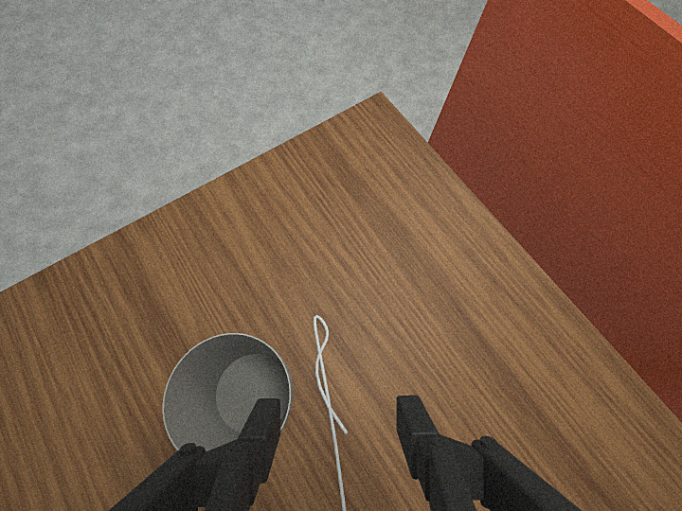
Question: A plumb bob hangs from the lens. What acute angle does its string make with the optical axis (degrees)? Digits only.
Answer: 20

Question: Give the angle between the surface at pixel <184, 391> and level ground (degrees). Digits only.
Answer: 87

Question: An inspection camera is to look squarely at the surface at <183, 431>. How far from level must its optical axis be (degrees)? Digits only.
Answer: 2

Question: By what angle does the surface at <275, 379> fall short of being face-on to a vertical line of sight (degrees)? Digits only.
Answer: 0

